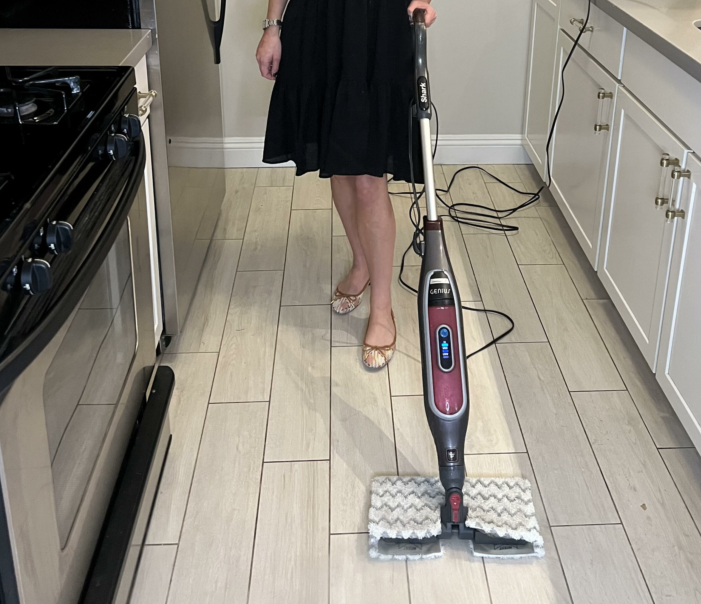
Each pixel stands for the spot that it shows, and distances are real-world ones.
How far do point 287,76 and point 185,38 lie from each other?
324mm

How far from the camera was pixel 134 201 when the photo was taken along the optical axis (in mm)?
1432

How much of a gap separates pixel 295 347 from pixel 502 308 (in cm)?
64

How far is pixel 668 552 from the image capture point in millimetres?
1593

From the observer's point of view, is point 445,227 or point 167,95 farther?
point 445,227

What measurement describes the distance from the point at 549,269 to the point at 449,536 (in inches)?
50.0

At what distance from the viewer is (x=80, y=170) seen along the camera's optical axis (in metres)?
1.13

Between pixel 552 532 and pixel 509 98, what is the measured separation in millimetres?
2197

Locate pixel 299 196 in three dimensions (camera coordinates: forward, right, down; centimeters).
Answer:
(324, -20, -41)

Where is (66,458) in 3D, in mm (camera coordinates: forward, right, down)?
(1129, -387, 213)

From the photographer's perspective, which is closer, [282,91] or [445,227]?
[282,91]

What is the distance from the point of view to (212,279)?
8.62 ft

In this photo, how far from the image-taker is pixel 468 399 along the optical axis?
155 cm

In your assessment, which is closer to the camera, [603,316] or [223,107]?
[603,316]

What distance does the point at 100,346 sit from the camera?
1.26 metres

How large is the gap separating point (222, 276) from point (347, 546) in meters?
1.23

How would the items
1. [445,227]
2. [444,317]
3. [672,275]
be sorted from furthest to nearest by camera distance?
[445,227] → [672,275] → [444,317]

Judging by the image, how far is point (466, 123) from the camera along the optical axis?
345 cm

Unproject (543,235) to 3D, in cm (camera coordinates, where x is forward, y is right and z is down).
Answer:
(289, 67, -23)

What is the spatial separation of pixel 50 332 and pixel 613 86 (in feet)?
5.69

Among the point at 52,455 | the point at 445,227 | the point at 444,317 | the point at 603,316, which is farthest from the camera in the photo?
the point at 445,227

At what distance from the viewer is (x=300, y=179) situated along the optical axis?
3419mm

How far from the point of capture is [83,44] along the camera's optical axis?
1709mm
